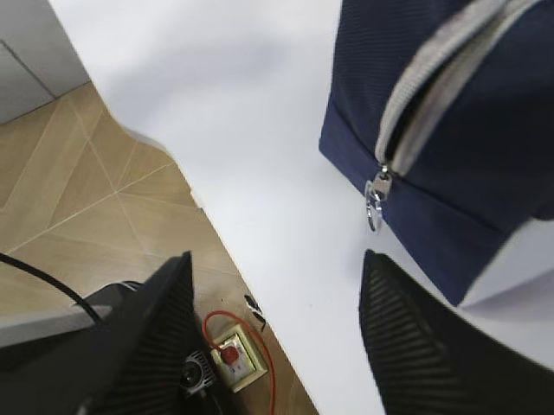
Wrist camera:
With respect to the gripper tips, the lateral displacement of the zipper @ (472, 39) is 60 mm to the right.
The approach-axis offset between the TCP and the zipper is 34 mm.
